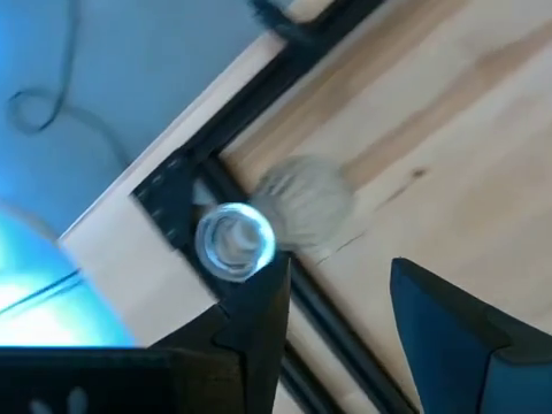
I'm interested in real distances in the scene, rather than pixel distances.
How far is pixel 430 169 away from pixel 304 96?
0.362 ft

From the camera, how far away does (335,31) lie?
0.261m

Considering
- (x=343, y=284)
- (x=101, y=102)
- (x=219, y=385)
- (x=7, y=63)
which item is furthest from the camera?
(x=7, y=63)

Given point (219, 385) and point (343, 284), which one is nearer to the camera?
point (219, 385)

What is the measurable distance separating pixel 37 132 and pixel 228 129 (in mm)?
1476

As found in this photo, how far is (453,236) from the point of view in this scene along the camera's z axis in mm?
266

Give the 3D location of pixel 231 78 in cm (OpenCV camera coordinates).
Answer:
(-3.3, -9.7, 28.6)

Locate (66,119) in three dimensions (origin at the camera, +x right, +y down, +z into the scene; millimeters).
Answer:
(-759, -320, 1429)

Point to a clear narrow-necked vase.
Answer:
(237,242)

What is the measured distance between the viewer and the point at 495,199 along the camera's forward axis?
254 millimetres

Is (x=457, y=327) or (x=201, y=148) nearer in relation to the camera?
(x=457, y=327)

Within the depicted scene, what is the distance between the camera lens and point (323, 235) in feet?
0.978

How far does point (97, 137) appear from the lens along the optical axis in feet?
4.598

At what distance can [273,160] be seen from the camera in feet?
0.989

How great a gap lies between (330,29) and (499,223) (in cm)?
18.5

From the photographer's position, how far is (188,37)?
1.233 meters

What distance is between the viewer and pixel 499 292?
26.2cm

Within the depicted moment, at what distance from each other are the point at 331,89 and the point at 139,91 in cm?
119.6
